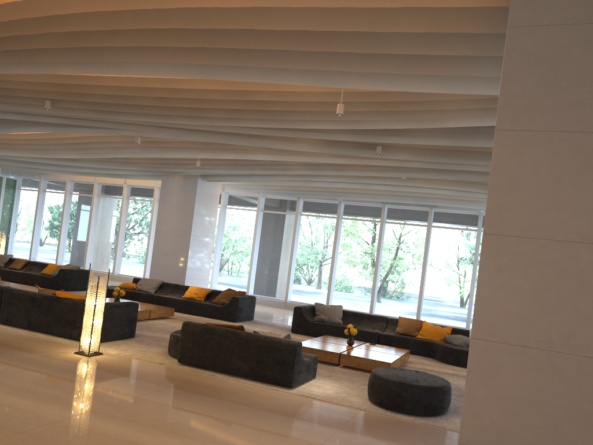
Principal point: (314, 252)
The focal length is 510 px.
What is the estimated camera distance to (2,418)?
4192mm

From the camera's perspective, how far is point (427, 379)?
605 cm

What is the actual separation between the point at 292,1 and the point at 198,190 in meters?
10.6

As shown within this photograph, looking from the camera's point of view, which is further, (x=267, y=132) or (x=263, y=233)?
(x=263, y=233)

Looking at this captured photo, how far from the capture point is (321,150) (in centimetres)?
907

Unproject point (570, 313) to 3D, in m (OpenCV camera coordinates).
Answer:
(1.43, 0.34, 2.87)

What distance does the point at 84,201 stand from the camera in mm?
19529

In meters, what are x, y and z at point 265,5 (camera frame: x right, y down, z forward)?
(-0.44, -2.25, 4.68)

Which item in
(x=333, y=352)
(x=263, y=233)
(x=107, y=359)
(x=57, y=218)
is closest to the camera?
(x=107, y=359)

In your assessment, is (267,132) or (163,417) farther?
(267,132)

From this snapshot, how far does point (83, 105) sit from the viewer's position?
27.4 feet

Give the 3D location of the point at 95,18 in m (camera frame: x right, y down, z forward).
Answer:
(-2.35, -2.50, 5.50)

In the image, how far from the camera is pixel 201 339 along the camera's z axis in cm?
665

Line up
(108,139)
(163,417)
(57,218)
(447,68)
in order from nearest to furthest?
1. (163,417)
2. (447,68)
3. (108,139)
4. (57,218)

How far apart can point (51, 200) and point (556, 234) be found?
822 inches

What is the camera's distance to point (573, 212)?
290 centimetres

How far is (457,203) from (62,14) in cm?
1058

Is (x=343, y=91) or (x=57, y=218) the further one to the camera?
(x=57, y=218)

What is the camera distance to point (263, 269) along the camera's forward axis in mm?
16720

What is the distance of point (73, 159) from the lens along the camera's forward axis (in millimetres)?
15005

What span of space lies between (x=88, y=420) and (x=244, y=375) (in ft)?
7.49

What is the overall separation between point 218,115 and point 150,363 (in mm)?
3773

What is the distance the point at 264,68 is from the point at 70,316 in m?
4.55
